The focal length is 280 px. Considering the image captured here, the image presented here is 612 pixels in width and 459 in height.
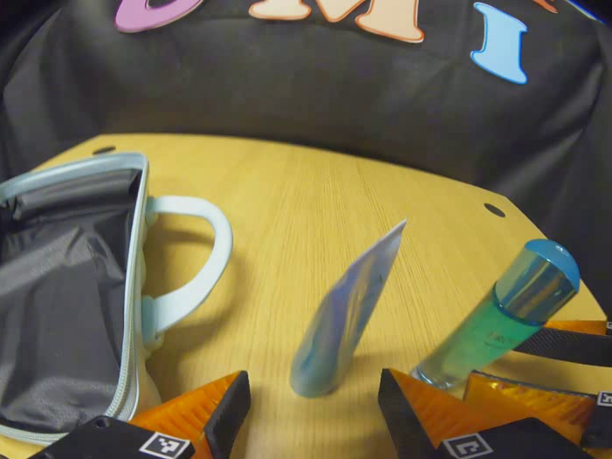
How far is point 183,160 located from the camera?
439 mm

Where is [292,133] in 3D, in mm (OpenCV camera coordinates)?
(-32, -240, 583)

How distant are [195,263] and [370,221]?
21.4 cm

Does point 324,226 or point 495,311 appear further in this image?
point 324,226

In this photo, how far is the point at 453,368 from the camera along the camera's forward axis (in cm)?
13.3

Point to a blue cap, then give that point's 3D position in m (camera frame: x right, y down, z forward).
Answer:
(541,278), at (0.108, 0.021, 0.093)

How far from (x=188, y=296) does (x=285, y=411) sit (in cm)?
10.2

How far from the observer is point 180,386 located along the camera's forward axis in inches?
5.55

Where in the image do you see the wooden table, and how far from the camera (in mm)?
(315, 197), 375 mm

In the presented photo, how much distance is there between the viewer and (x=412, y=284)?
0.252m

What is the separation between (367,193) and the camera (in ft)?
1.366

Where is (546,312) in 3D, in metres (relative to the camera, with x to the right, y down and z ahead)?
(0.118, 0.041, 0.093)

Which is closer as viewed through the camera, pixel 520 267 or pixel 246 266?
pixel 520 267

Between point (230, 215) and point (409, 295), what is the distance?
21.3cm

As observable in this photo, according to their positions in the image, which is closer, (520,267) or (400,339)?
(520,267)

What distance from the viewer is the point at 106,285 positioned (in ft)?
0.589

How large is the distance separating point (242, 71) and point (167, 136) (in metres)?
0.238

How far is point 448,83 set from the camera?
1.557ft

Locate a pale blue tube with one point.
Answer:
(342, 318)

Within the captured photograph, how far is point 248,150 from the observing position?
51.4 centimetres

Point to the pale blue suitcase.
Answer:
(18, 311)
